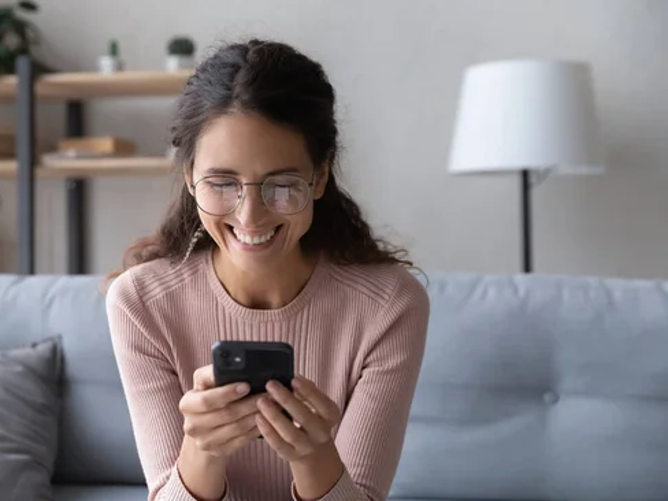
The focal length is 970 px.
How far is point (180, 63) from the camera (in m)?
2.641
